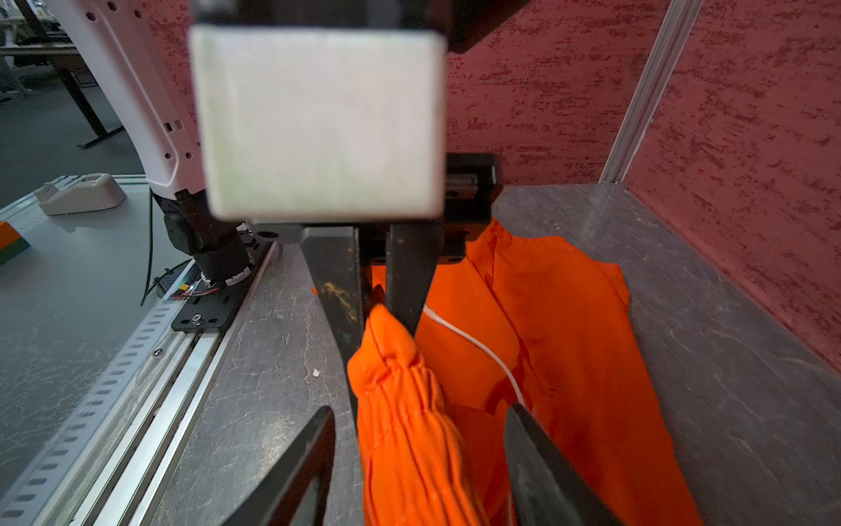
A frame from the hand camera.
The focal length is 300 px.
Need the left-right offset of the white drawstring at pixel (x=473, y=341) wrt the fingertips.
right: 7.2 centimetres
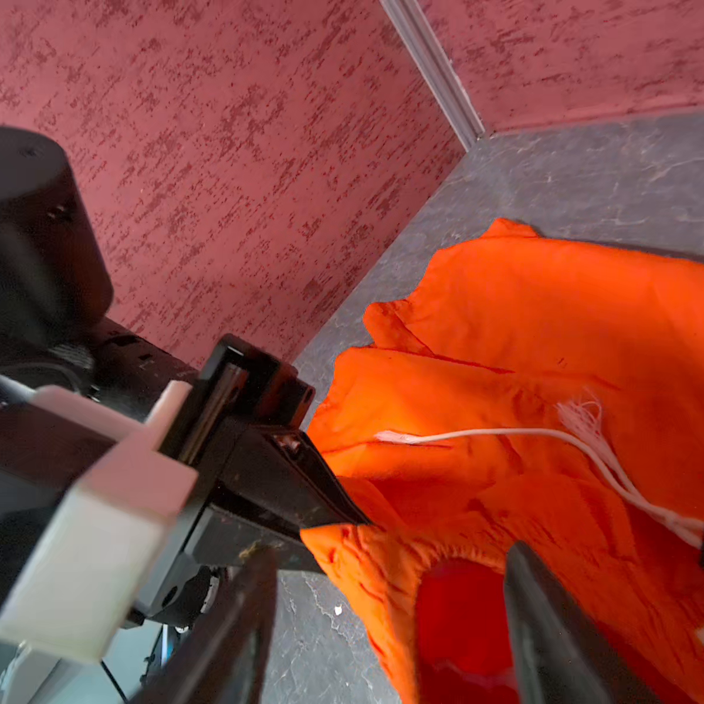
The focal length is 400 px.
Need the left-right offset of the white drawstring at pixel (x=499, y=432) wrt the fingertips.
right: 9.9 centimetres
